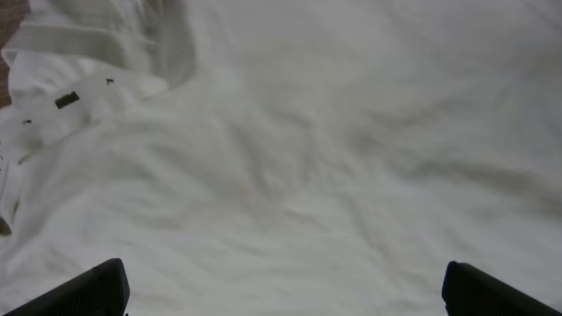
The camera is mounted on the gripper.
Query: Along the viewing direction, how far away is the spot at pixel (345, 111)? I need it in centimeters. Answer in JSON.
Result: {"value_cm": 15.5}
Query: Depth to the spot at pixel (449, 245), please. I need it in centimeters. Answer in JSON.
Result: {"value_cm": 17.8}
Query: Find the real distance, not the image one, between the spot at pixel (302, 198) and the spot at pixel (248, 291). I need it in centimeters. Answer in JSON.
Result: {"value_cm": 8.6}
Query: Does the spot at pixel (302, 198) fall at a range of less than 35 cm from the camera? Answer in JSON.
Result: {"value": true}
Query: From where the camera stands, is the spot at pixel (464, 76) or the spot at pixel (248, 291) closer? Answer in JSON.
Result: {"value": "spot at pixel (464, 76)"}
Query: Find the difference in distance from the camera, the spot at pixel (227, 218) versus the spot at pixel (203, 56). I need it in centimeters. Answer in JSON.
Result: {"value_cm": 4.2}
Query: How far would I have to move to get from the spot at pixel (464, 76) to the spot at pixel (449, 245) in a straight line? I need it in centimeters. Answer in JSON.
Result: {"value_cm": 9.3}
